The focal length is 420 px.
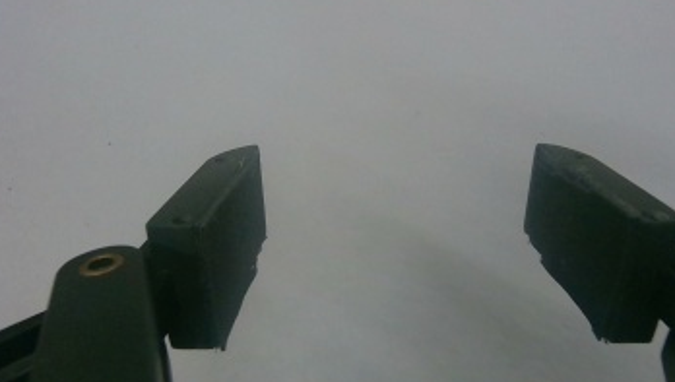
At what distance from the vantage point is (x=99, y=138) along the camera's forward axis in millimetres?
199

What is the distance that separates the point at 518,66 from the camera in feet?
0.581

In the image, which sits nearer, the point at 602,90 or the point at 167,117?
the point at 602,90

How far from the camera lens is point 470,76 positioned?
0.179 m

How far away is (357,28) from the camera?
0.206 m

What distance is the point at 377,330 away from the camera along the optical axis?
0.135m

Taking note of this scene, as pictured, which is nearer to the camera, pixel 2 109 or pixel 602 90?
pixel 602 90

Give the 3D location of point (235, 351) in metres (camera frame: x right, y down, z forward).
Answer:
(-0.032, 0.052, 0.140)

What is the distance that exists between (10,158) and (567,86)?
25.0 centimetres

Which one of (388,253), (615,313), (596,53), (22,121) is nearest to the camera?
(615,313)

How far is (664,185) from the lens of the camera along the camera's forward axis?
5.50 inches

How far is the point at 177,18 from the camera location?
0.772ft

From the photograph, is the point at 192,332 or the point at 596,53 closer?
the point at 192,332

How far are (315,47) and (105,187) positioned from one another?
11.2 cm

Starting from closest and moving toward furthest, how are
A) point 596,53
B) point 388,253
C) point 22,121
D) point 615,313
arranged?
point 615,313 → point 388,253 → point 596,53 → point 22,121

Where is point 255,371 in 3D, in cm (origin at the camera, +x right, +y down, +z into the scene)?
(-2.5, 5.6, 13.6)

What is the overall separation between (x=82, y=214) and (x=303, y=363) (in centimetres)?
11.2

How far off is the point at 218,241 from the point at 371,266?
0.255 feet

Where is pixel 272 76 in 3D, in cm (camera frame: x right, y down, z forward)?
(-3.0, -5.4, 19.9)

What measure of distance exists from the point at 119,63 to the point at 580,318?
0.780 ft

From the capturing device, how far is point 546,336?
0.124 metres

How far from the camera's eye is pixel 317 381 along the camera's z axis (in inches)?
5.16

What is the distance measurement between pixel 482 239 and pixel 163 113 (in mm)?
151
